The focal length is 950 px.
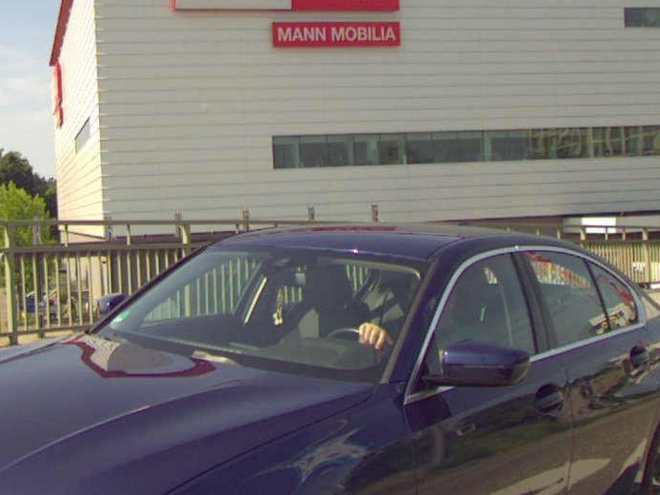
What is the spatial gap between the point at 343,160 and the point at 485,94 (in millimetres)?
12706

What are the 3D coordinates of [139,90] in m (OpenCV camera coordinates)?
(-13.51, -10.87, 66.97)

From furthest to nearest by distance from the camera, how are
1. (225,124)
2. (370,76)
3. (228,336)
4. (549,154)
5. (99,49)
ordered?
1. (549,154)
2. (370,76)
3. (225,124)
4. (99,49)
5. (228,336)

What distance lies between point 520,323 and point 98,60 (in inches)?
2563

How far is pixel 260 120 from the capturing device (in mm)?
71059

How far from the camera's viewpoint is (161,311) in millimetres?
4228

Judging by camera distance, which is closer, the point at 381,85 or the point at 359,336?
the point at 359,336

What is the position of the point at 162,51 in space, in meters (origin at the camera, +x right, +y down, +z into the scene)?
(-11.94, -13.65, 67.73)

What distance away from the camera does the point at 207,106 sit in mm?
69326

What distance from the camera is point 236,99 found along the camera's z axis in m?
70.3

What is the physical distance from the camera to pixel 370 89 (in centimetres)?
7487

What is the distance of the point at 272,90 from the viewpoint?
7153 centimetres

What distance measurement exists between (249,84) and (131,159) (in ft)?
34.2

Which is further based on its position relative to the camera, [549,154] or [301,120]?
[549,154]

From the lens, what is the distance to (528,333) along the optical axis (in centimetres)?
419

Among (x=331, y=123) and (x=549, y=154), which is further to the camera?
(x=549, y=154)

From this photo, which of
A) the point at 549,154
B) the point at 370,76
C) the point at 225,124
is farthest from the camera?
the point at 549,154

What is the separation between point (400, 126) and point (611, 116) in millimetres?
18614

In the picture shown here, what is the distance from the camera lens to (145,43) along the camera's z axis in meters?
67.1

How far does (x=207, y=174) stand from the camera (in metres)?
69.3

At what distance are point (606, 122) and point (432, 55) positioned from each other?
1595 cm

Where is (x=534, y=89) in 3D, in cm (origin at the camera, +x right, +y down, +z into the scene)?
(1556, -1212, 8102)

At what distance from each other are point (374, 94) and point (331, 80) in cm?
368
